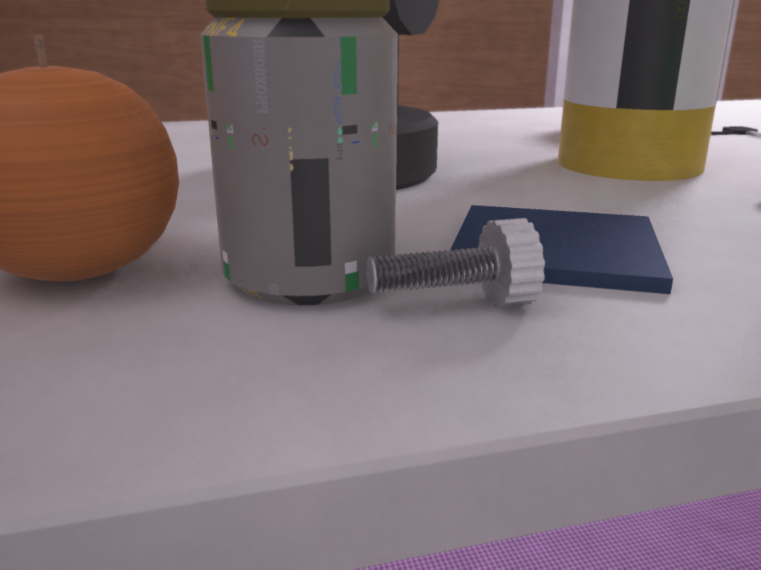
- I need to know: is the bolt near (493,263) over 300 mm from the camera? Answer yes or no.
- no
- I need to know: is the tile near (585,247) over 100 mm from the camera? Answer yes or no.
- yes
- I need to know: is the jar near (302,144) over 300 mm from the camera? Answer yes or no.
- no
